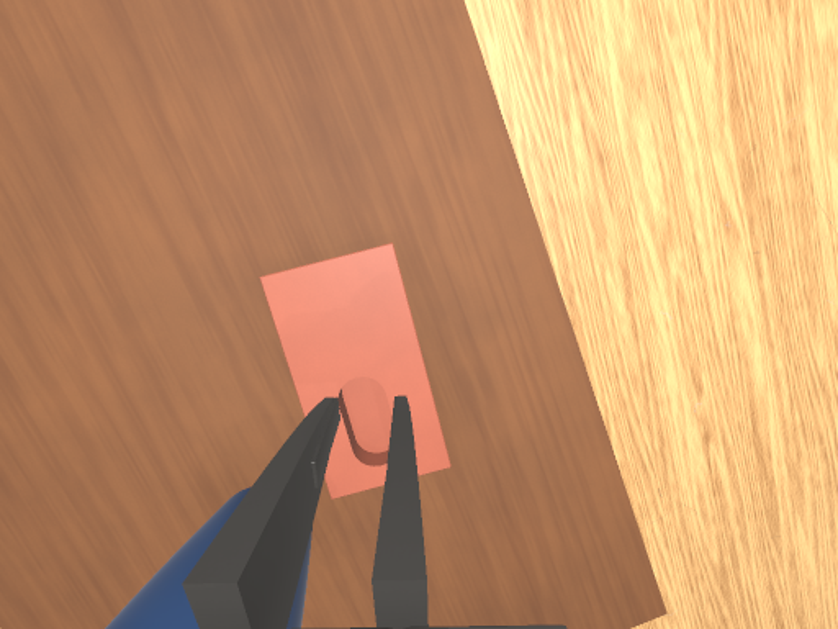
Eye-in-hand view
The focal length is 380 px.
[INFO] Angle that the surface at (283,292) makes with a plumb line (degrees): 90
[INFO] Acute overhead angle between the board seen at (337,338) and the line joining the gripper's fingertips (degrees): 77
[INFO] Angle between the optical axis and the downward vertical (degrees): 9
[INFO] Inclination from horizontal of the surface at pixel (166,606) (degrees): 85
